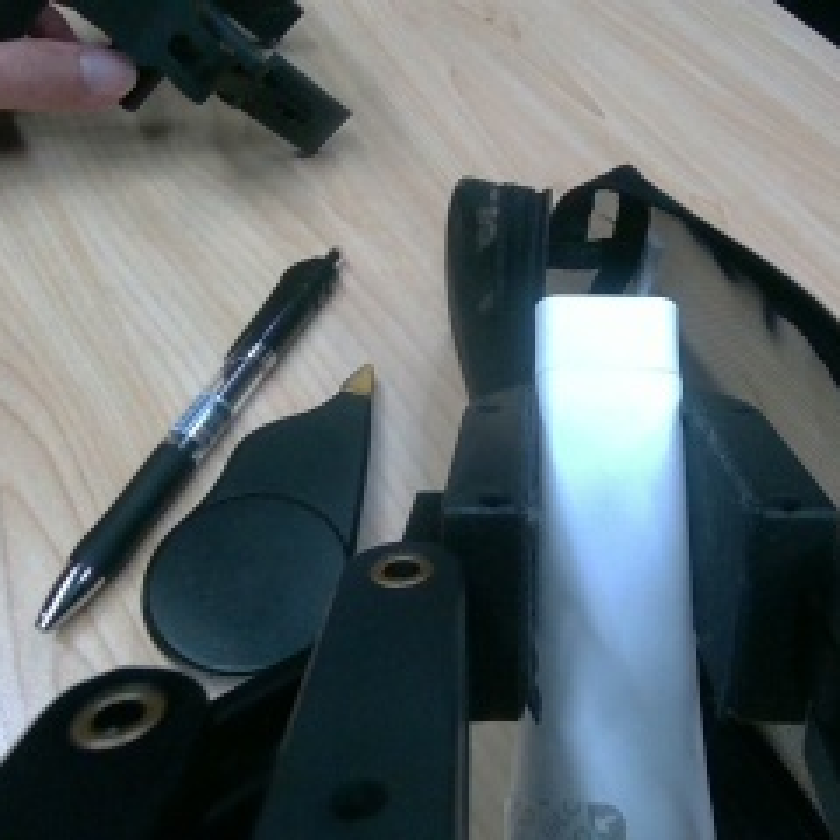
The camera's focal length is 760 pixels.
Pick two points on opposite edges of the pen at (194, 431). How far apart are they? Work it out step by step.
Real size ≈ 14.4 cm
Opposite edges: (45, 628), (334, 249)
Size in pixels = sqrt((334 - 45)^2 + (628 - 249)^2) = 477 px
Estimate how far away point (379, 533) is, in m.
0.215
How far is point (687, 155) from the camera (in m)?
0.360
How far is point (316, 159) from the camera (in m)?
0.307
